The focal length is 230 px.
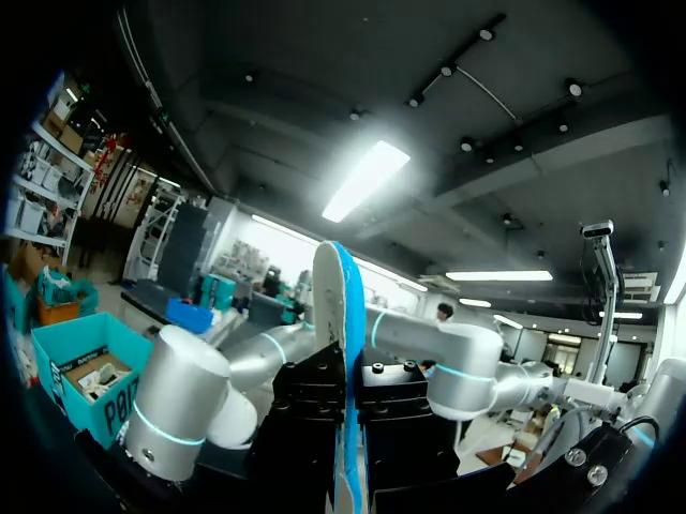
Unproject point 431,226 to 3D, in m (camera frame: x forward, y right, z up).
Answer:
(3.731, 1.428, 0.634)

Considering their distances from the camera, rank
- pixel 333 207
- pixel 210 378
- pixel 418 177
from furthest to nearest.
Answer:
pixel 333 207 > pixel 418 177 > pixel 210 378

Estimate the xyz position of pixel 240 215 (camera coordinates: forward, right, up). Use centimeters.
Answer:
(486.5, -257.1, 112.0)

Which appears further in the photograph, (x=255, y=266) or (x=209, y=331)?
(x=255, y=266)

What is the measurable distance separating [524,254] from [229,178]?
621.7cm

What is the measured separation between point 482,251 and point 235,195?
5343 millimetres

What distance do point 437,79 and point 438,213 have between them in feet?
6.92

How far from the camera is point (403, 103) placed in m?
1.78

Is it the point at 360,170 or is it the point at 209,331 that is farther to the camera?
the point at 360,170

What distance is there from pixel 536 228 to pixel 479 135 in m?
1.95

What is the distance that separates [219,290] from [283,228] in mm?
3246

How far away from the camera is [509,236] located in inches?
123.69

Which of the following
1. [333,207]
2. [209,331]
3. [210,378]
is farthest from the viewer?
[333,207]

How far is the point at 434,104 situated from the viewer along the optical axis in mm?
1649

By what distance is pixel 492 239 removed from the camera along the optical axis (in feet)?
10.18

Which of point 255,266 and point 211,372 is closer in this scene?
point 211,372

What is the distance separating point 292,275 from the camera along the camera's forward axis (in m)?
4.87

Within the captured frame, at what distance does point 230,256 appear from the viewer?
180.85 inches

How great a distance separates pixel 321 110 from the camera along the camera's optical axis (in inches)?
87.21

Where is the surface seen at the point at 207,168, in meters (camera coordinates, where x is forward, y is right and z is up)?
(3.689, -2.902, 1.933)

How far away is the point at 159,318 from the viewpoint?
1.06 meters

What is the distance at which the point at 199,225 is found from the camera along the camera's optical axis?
155.8cm

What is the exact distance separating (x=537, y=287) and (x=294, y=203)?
5.85m
